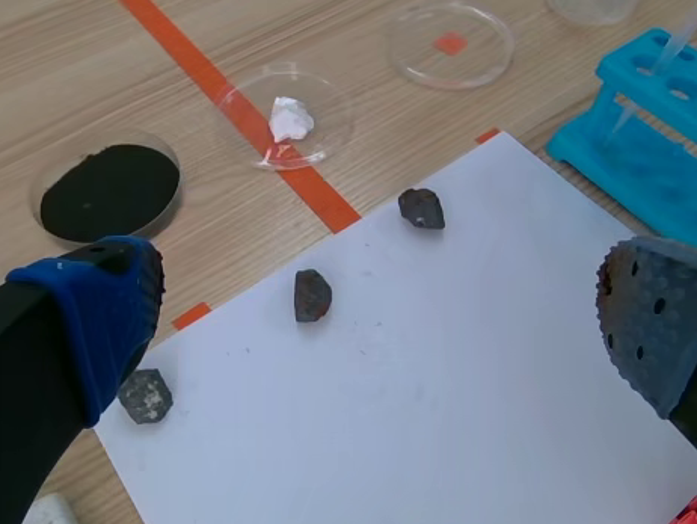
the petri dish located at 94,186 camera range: 14 inches
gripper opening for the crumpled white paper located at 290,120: 1 inch
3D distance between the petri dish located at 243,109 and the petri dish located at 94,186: 4 inches
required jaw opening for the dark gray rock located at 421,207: 1 inch
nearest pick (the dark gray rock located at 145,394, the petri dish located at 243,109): The dark gray rock
